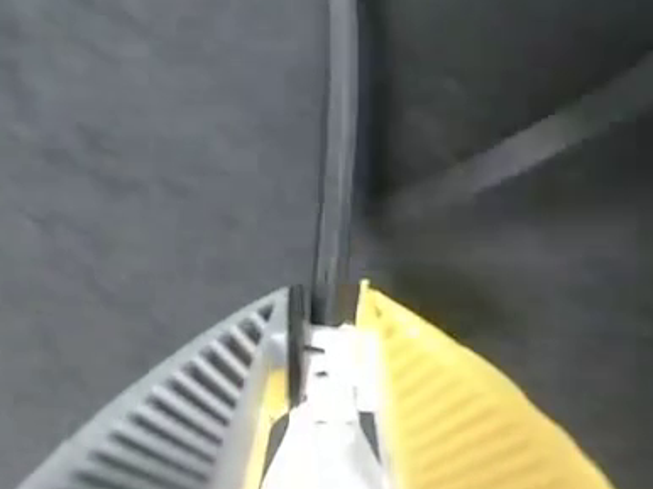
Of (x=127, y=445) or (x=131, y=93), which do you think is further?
(x=131, y=93)

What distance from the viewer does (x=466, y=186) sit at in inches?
4.86

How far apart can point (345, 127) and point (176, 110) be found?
0.086 feet

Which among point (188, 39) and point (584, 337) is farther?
point (584, 337)

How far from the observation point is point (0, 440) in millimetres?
166

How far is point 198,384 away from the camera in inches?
4.13

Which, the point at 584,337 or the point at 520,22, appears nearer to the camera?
the point at 520,22

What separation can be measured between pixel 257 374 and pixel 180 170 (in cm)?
3.6

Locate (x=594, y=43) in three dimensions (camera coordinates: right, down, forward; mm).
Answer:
(38, -29, 108)

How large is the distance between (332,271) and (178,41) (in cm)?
4.2

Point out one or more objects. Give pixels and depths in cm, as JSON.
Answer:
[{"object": "corded plug", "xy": [325, 449], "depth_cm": 11.9}]

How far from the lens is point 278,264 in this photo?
135mm

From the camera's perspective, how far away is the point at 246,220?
129mm

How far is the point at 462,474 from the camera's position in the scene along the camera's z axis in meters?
0.089

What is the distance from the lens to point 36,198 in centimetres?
12.8

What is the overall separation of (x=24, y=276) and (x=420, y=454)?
0.081 metres

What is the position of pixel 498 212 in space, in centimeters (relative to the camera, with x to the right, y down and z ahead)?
(2.8, -0.5, 12.6)

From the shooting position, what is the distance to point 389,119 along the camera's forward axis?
11.6cm
